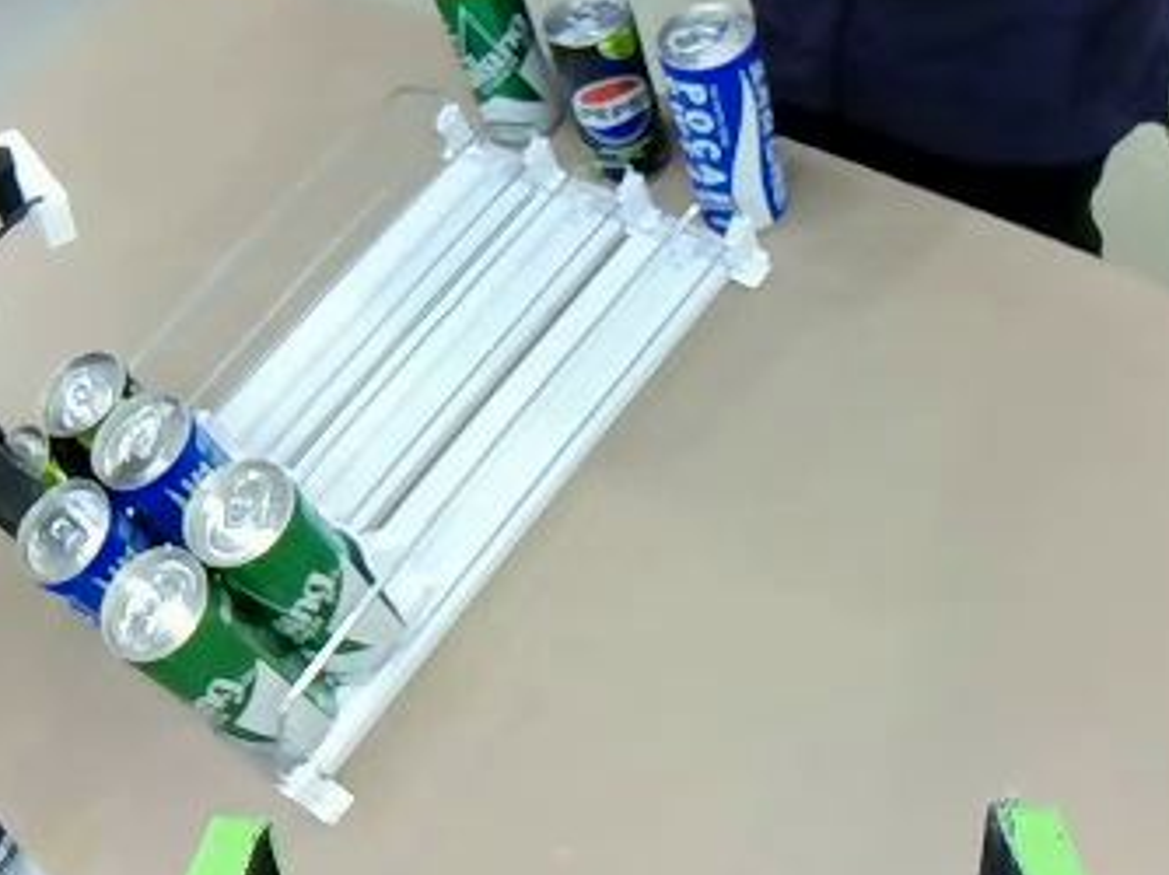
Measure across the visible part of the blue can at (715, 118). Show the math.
True size ≈ 5.2 cm
Edges: (675, 127), (771, 106)
Size in pixels = sqrt((771 - 675)^2 + (127 - 106)^2) = 98 px
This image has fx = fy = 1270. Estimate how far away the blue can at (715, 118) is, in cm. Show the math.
Depth = focal length * true size / size in pixels = 1270 * 5.2 / 98 = 67.4 cm
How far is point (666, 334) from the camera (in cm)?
68.4
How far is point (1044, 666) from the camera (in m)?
0.550
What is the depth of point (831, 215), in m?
0.713
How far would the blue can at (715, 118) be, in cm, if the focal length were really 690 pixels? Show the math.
Depth = focal length * true size / size in pixels = 690 * 5.2 / 98 = 36.6 cm
